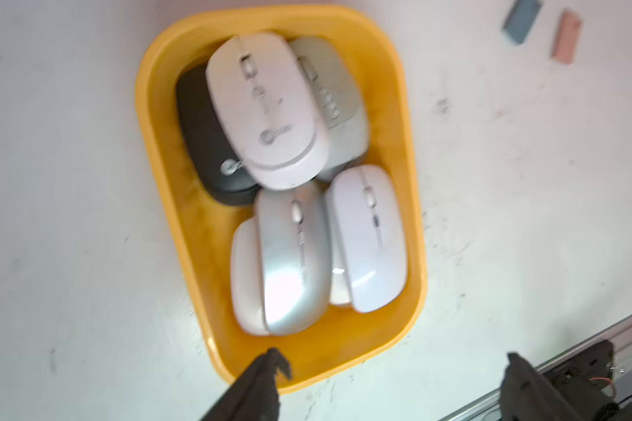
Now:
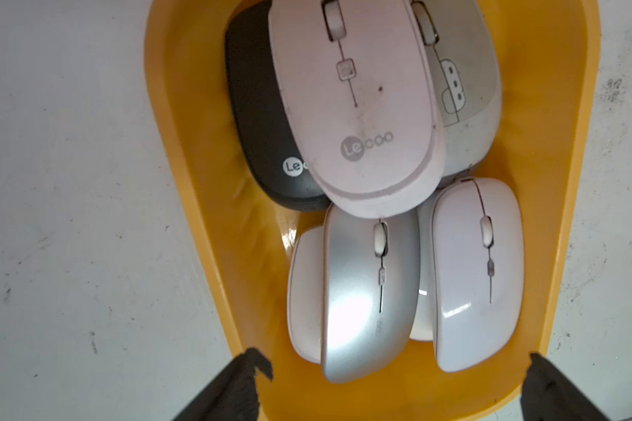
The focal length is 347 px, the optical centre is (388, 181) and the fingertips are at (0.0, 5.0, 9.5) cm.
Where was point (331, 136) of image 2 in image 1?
[253, 132]
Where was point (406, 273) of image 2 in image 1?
[320, 242]
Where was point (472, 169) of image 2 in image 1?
[356, 161]
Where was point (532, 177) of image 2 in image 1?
[395, 161]
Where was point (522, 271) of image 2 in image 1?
[402, 231]
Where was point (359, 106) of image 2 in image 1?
[268, 112]
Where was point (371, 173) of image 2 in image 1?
[280, 151]
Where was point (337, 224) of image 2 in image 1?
[263, 207]
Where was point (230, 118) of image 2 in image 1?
[182, 139]
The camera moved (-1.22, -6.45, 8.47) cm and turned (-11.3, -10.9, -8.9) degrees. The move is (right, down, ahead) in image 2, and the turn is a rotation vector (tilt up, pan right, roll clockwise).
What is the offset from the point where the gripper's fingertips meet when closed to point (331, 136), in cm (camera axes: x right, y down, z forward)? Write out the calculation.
Match in image 1: (253, 132)
Lens distortion: small
Without the rotation = (253, 132) rotated by (11.3, 10.9, 8.9) degrees = (334, 48)
Disparity in y = 48 - 136 = -88 px
Pixels from centre = 48 - 181 = -133 px
Depth = (focal length * move down - pixels from centre * move ahead) / disparity = (347 * (-6.45) - (-133) * 8.47) / (-88) = (-2238.15 - (-1126.51)) / (-88) = -1111.64 / (-88) = 12.6 cm
Right of the camera: about -2.0 cm
Down from the camera: about -1.5 cm
From the fingertips = (right, down, depth) - fingertips = (-2.0, -1.5, 12.6) - (0.0, 5.0, 9.5) = (-2.0, -6.5, 3.1) cm
Would the fingertips close on that exact spot? no
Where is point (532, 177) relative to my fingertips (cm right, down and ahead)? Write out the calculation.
Match in image 1: (395, 161)
Lens distortion: small
Without the rotation = (395, 161) rotated by (11.3, 10.9, 8.9) degrees = (472, 96)
Disparity in y = 96 - 177 = -81 px
Pixels from centre = 96 - 181 = -85 px
Depth = (focal length * move down - pixels from centre * move ahead) / disparity = (347 * (-6.45) - (-85) * 8.47) / (-81) = (-2238.15 - (-719.95)) / (-81) = -1518.2 / (-81) = 18.7 cm
Right of the camera = (x - centre x) * depth / focal length = (532 - 388) * 18.7 / 347 = 7.8 cm
Down from the camera = (y - centre y) * depth / focal length = (177 - 181) * 18.7 / 347 = -0.2 cm
From the fingertips = (right, down, depth) - fingertips = (7.8, -0.2, 18.7) - (0.0, 5.0, 9.5) = (7.8, -5.2, 9.2) cm
Would the fingertips close on that exact spot? no
